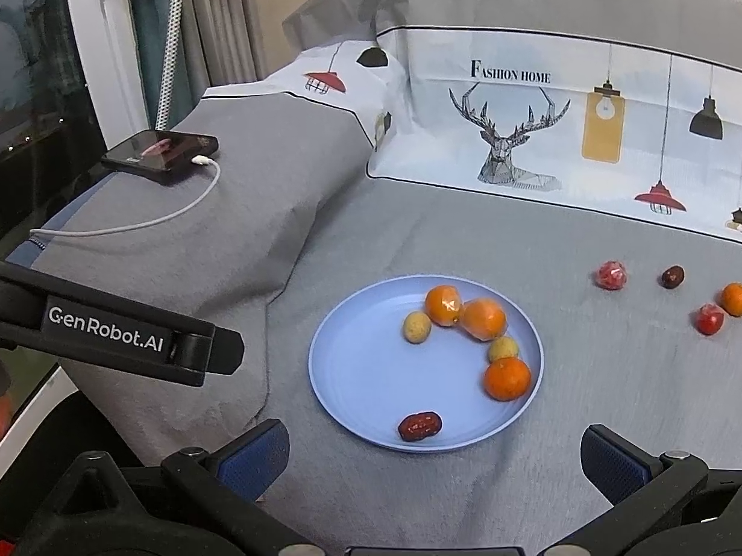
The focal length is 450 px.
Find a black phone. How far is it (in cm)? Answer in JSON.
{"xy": [160, 156], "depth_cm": 37.7}
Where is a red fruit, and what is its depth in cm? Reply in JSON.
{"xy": [709, 317], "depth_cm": 40.4}
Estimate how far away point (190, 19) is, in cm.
65.9
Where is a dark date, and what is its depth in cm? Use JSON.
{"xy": [417, 426], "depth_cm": 33.3}
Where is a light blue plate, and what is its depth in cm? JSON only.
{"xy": [371, 379], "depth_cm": 38.6}
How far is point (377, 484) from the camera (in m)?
0.320
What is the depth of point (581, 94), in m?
0.617
